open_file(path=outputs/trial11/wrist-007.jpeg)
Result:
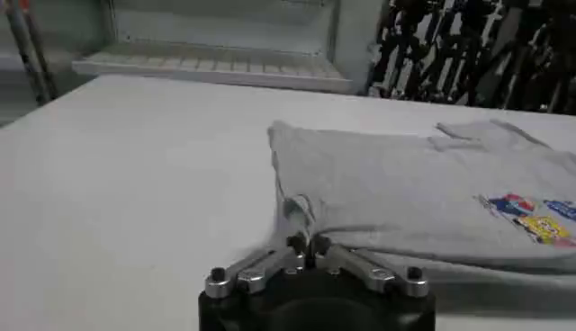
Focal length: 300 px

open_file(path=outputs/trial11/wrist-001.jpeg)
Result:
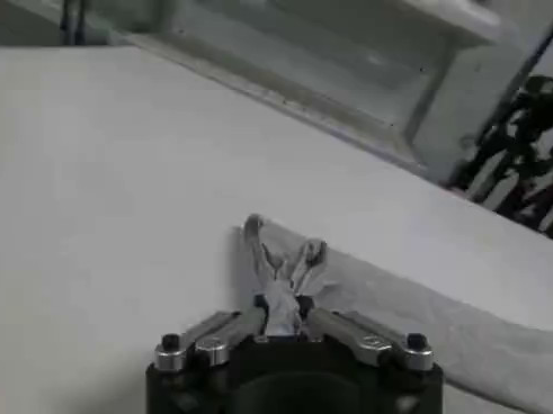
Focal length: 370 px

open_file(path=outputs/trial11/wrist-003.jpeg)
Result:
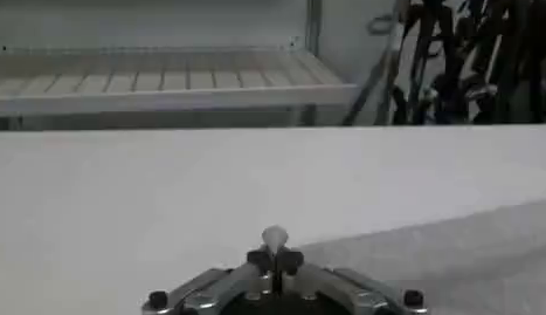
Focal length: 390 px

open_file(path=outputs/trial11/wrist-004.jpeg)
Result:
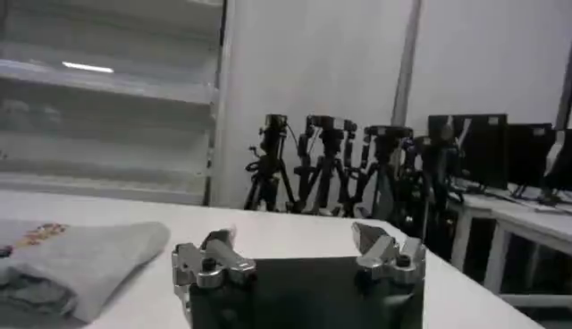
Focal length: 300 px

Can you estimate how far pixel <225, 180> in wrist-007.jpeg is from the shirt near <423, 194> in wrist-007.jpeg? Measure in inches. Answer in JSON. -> {"answer_in": 9.7}
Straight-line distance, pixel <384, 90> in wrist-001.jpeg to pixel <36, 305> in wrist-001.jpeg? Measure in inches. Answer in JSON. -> {"answer_in": 51.1}
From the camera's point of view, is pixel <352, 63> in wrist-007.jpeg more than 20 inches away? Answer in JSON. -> {"answer": true}
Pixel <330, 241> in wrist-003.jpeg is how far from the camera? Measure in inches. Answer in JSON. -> {"answer_in": 11.7}
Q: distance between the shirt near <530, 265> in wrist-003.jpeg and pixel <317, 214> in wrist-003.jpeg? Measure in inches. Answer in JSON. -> {"answer_in": 6.2}
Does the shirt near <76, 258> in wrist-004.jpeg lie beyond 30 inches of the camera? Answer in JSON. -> {"answer": false}
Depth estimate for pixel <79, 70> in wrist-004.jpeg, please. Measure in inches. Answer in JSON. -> {"answer_in": 51.1}
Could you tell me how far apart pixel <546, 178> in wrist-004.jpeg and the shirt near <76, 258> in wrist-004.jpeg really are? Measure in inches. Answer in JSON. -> {"answer_in": 77.8}
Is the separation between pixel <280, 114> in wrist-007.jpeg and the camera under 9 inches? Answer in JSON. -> {"answer": false}
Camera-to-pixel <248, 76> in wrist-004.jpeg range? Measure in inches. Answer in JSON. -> {"answer_in": 62.9}
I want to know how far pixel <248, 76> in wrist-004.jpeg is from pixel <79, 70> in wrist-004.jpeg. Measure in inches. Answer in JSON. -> {"answer_in": 30.6}
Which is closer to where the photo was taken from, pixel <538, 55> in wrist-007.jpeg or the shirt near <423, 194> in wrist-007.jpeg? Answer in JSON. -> {"answer": "shirt near <423, 194> in wrist-007.jpeg"}
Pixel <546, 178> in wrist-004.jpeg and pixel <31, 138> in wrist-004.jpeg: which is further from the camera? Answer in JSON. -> {"answer": "pixel <546, 178> in wrist-004.jpeg"}
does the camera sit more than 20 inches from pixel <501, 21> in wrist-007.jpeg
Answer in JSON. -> {"answer": true}
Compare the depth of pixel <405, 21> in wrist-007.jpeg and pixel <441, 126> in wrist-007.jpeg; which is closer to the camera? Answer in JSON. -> {"answer": "pixel <441, 126> in wrist-007.jpeg"}
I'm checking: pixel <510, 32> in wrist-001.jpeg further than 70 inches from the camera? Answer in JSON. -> {"answer": false}
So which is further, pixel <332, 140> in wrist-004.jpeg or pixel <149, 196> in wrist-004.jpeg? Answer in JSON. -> {"answer": "pixel <332, 140> in wrist-004.jpeg"}
